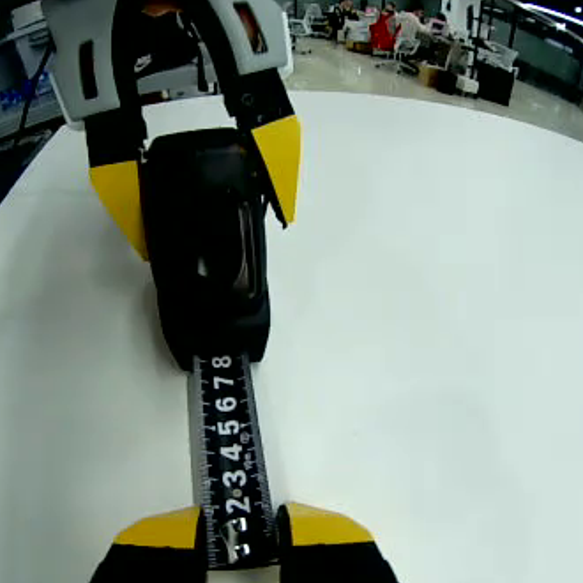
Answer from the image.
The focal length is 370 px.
How broad is the tape measure @ 234,495? No need to be exact.
Answer:
1 in.
Estimate the camera's range to the tape measure @ 234,495. No need to be exact.
Answer:
5 in.
